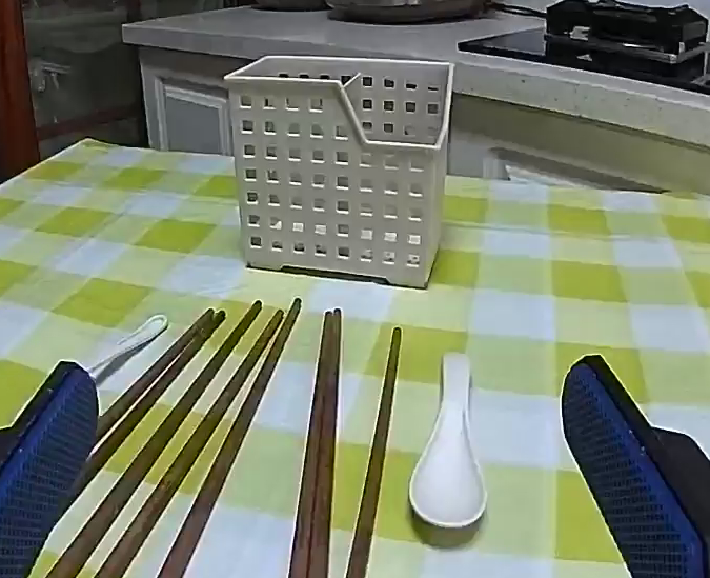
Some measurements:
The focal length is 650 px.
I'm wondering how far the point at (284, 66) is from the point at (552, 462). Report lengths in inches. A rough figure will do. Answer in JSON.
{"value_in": 14}
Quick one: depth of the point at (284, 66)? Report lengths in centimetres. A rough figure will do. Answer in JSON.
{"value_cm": 48}
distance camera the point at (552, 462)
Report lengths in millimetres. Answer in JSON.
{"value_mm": 315}
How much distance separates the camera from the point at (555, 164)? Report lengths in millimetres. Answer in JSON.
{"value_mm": 740}
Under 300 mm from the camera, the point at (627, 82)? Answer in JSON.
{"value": false}
